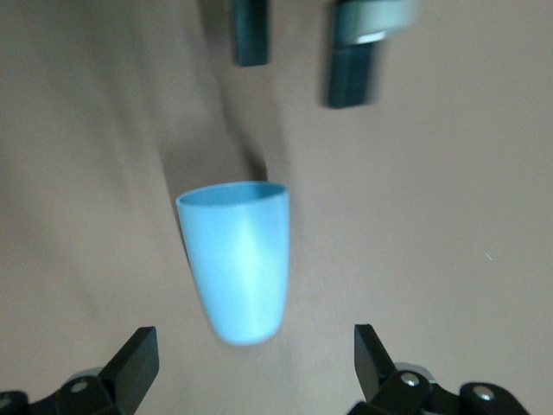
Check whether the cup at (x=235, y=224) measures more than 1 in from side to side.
yep

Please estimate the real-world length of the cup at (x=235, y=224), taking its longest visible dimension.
about 0.123 m

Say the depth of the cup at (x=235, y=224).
about 0.215 m

